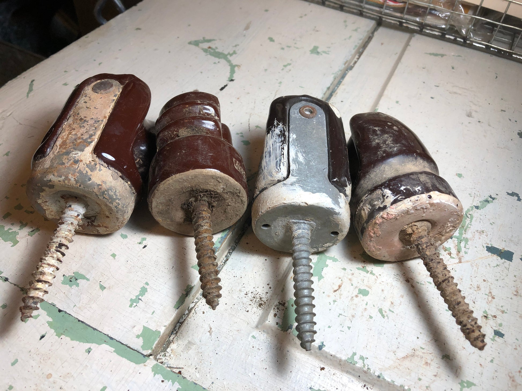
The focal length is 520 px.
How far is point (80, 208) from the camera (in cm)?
23.6
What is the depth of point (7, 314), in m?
0.240
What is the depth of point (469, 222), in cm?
27.8
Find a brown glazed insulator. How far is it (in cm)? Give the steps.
Location: (88, 169)
Edge pixels: (24, 319), (128, 75)
Apparent size = √((128 − 24)² + (319 − 75)²) = 265 px
True size ≈ 12.0 cm
Depth = focal length × true size / apparent size = 520 × 12.0 / 265 = 23.5 cm
